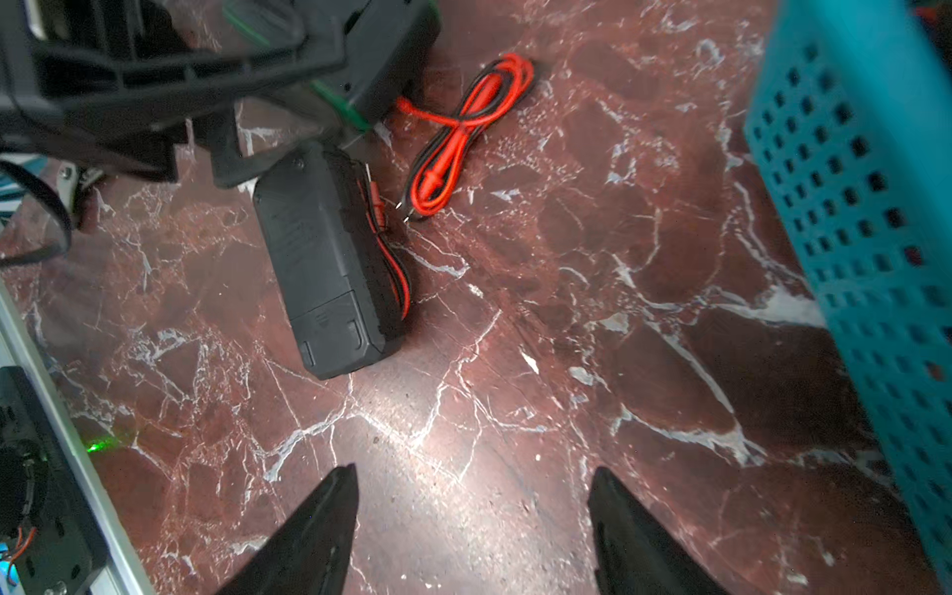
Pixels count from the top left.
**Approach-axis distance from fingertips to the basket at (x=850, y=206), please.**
4.8 centimetres.

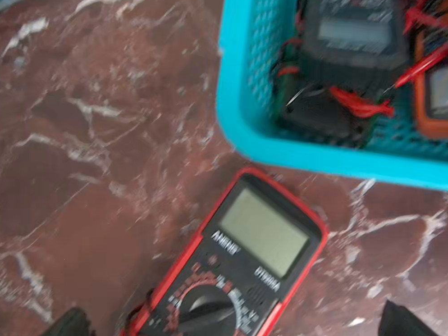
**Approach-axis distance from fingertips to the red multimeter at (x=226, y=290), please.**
9.6 centimetres.

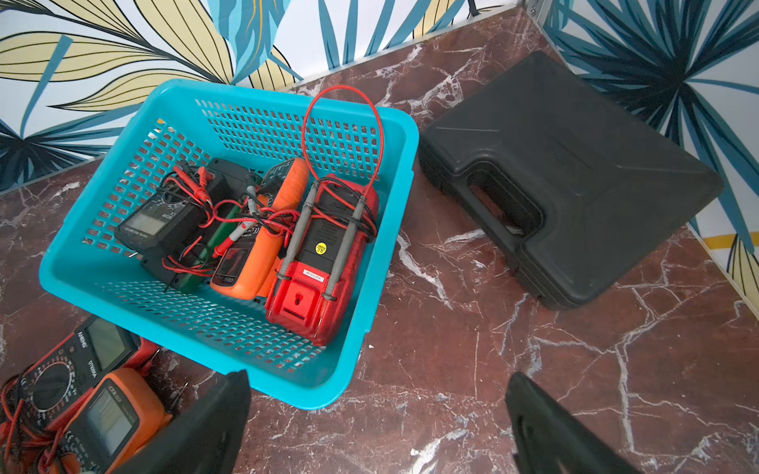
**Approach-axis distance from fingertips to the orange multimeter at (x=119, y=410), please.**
10.8 centimetres.

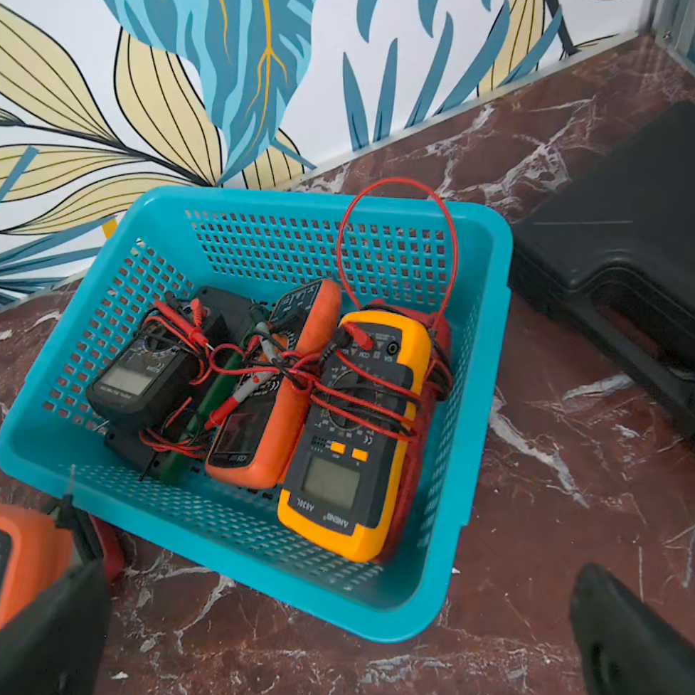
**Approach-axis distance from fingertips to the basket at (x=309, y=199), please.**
33.3 centimetres.

